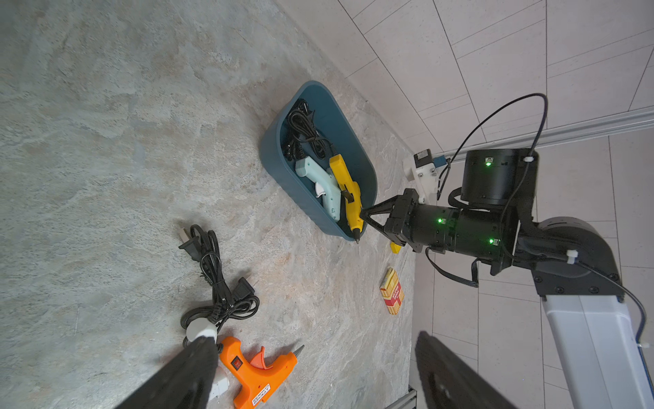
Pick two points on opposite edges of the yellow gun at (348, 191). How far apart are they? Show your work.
True size ~ 14.0 cm
Edges: (337, 154), (361, 230)
Apparent size = sqrt((361 - 337)**2 + (230 - 154)**2) = 80 px
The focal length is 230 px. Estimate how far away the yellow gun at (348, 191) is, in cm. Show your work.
Depth = focal length * true size / apparent size = 230 * 14.0 / 80 = 40.2 cm
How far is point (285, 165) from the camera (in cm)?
31.8
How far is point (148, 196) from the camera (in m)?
0.248
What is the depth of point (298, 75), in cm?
41.1
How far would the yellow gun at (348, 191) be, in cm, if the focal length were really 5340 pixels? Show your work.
Depth = focal length * true size / apparent size = 5340 * 14.0 / 80 = 934.5 cm
